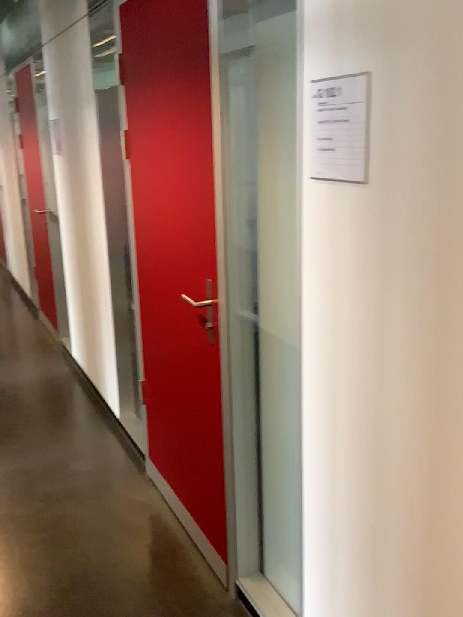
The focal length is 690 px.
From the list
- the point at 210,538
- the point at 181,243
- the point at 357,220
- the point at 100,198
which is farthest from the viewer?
the point at 100,198

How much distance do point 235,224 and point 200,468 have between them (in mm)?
1047

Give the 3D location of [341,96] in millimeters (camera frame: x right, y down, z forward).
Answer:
(230, -443, 1430)

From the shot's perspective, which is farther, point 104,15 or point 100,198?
point 100,198

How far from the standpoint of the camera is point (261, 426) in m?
2.23

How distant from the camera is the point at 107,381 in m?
3.98

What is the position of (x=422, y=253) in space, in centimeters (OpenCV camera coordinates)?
(35, -10, 126)

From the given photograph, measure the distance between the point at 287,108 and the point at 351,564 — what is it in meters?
1.20

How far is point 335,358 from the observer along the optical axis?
161 cm

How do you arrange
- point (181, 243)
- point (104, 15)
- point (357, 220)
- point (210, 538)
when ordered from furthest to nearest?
point (104, 15) > point (210, 538) > point (181, 243) > point (357, 220)

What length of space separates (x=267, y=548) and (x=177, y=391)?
71 cm

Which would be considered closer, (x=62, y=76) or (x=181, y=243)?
(x=181, y=243)

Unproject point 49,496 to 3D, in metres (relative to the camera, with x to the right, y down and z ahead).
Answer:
(-0.83, 0.85, 3.10)

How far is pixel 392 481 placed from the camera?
145 cm

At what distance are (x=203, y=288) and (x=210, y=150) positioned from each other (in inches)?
18.4

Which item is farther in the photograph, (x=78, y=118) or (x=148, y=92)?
(x=78, y=118)

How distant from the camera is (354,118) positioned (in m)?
1.40

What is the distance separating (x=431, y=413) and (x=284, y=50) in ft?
3.59

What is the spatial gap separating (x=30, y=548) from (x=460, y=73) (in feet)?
7.86

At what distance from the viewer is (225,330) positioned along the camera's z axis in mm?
2157

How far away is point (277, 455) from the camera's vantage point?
219 centimetres

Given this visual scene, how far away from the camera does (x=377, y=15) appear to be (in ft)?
4.25

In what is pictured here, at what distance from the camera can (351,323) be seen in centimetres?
152
